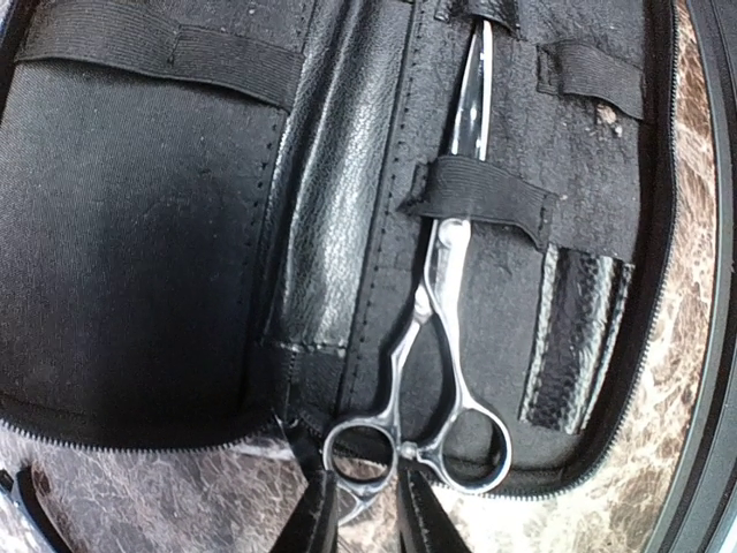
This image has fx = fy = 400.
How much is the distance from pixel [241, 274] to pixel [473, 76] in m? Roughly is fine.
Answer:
Approximately 0.09 m
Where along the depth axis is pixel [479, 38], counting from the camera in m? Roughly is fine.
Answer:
Approximately 0.10 m
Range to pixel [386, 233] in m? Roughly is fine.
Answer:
Approximately 0.11 m
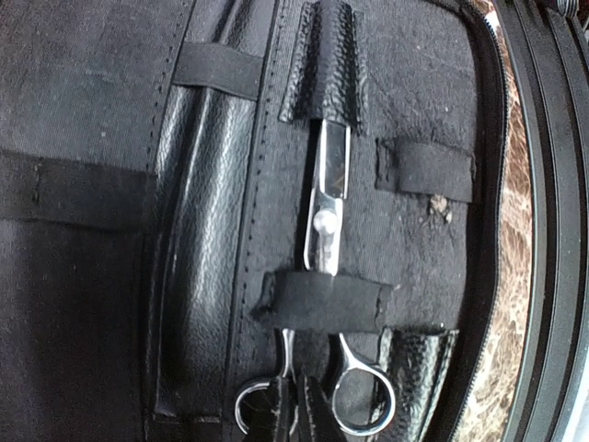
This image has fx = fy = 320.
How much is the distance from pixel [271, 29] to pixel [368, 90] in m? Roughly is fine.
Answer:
Approximately 0.04 m
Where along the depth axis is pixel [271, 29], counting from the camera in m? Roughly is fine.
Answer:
Approximately 0.10 m
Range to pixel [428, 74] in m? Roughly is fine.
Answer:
Approximately 0.10 m
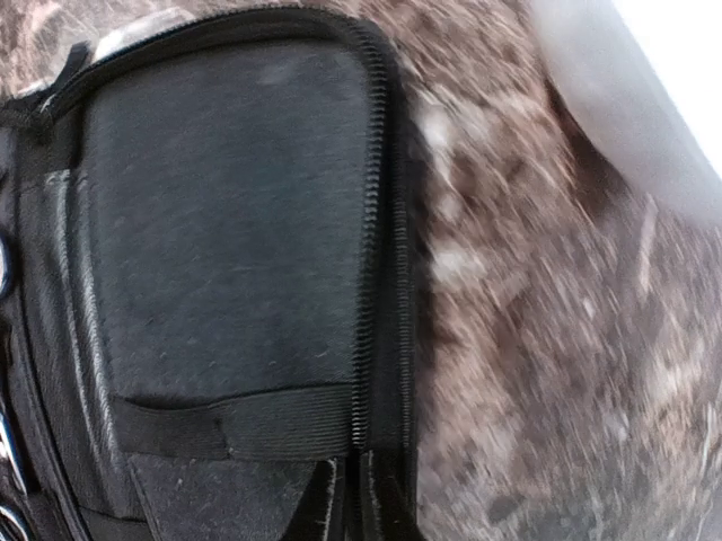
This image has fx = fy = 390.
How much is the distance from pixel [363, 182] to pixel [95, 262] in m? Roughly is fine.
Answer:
Approximately 0.08 m
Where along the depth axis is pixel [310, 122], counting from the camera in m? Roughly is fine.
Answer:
Approximately 0.10 m
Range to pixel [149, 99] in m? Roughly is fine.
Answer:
Approximately 0.10 m
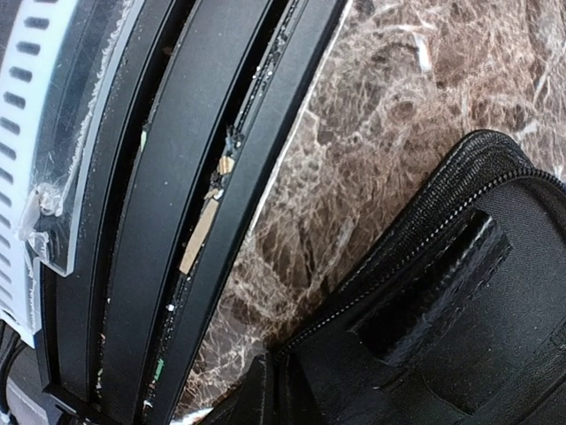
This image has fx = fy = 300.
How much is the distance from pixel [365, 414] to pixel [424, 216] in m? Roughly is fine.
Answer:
Approximately 0.08 m
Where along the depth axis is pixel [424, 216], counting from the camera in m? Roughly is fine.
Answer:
Approximately 0.08 m
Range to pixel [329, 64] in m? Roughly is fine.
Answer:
Approximately 0.08 m
